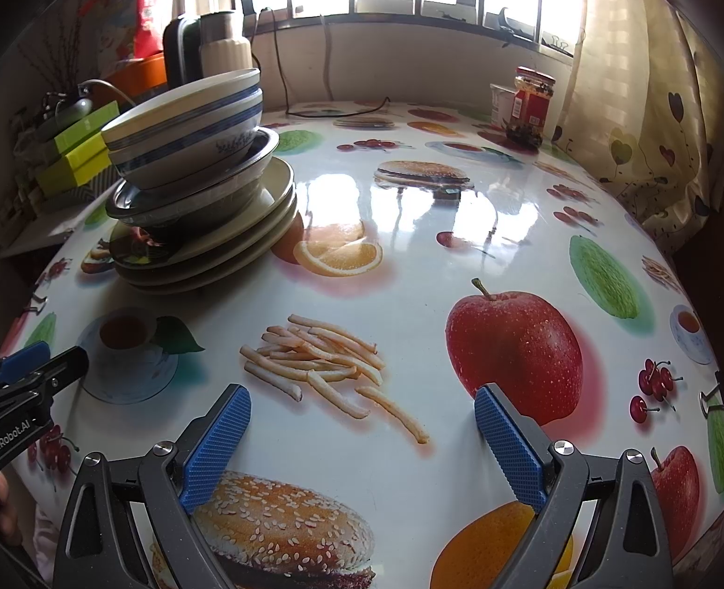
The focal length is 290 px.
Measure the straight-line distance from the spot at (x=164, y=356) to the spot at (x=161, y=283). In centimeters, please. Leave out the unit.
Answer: 4.1
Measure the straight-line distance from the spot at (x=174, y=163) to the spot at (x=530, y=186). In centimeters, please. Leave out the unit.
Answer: 31.8
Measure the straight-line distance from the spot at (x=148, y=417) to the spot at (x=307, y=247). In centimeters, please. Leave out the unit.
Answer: 13.7
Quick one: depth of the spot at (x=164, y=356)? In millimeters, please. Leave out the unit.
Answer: 126
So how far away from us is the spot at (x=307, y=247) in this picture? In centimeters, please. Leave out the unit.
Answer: 18.0
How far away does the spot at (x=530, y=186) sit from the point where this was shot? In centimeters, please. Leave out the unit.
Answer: 25.9
